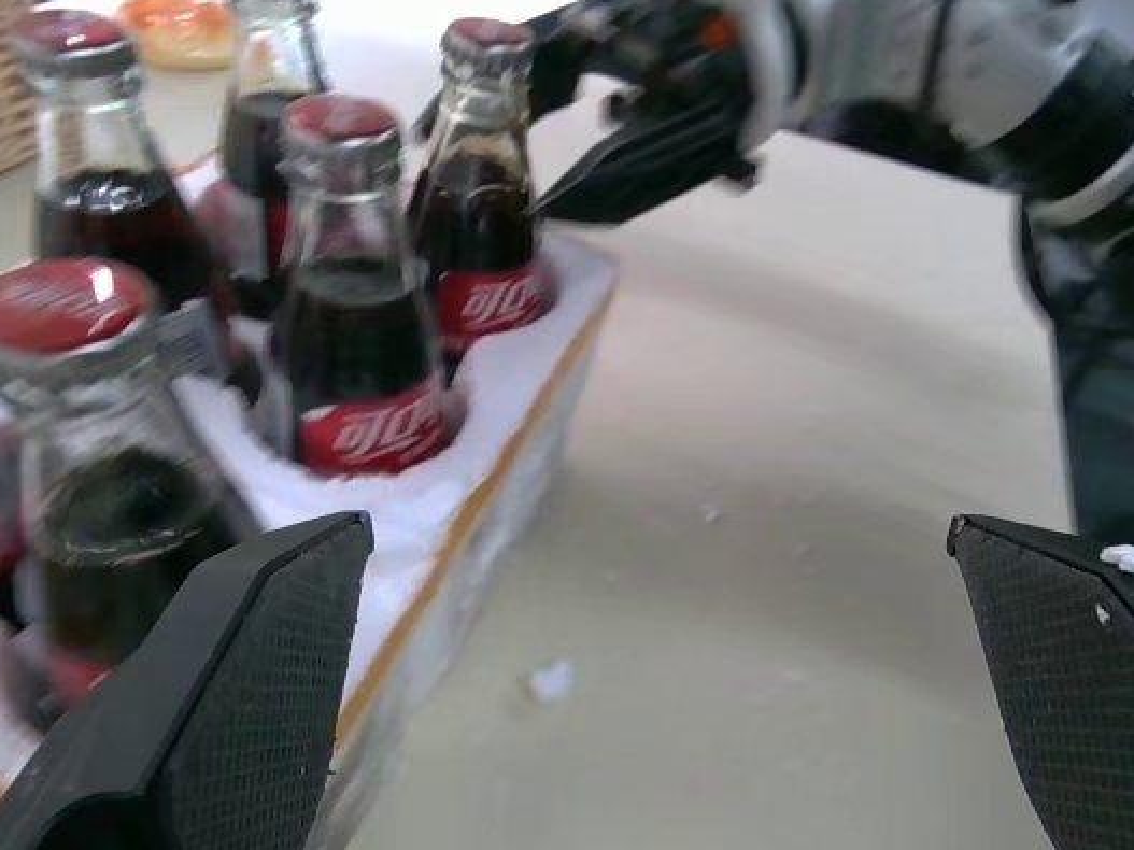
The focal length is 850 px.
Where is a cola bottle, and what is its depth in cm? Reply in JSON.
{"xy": [358, 375], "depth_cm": 22.5}
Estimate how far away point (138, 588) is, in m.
0.157
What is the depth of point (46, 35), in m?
0.203
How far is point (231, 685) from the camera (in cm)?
6.6
